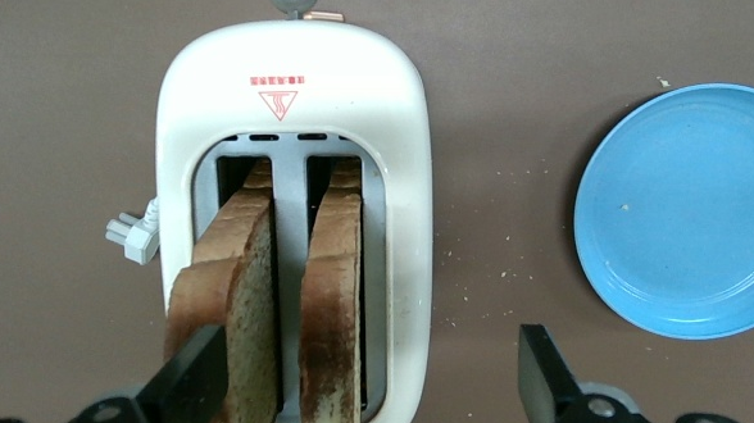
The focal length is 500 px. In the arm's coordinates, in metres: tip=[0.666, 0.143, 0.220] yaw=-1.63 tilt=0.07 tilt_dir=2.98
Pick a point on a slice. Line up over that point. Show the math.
Slice: pixel (328, 340)
Spot straight below the gripper: (385, 259)
Error right in the image ≈ -0.014 m
Error up in the image ≈ 0.000 m
Image right, in the arm's axes = (cos(yaw), sin(yaw)) = (cos(-1.63), sin(-1.63)) = (-0.059, -0.998)
Image up, in the arm's axes = (-sin(yaw), cos(yaw)) = (0.998, -0.059)
Move = error right × image right + error up × image up = -0.014 × (-0.059, -0.998) + 0.000 × (0.998, -0.059) = (0.001, 0.014) m
Goal = tip + move = (0.666, 0.143) + (0.001, 0.014) = (0.667, 0.157) m
Distance to move = √(0.001² + 0.014²) = 0.014 m
Lined up before the move (within 0.02 m)? 0.014 < 0.02, so yes
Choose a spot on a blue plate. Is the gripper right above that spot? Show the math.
Blue plate: pixel (693, 205)
Spot straight below the gripper: (385, 259)
Error right in the image ≈ 0.234 m
Error up in the image ≈ -0.023 m, after correcting for the viewing angle (in raw pixels, the point is above the landing spot)
Image right, in the arm's axes = (cos(yaw), sin(yaw)) = (cos(-1.63), sin(-1.63)) = (-0.059, -0.998)
Image up, in the arm's axes = (-sin(yaw), cos(yaw)) = (0.998, -0.059)
Move = error right × image right + error up × image up = 0.234 × (-0.059, -0.998) + (-0.023) × (0.998, -0.059) = (-0.037, -0.232) m
Goal = tip + move = (0.666, 0.143) + (-0.037, -0.232) = (0.629, -0.089) m
Distance to move = √((-0.037)² + (-0.232)²) = 0.235 m
Lined up (within 0.02 m)? 0.235 ≥ 0.02, so no
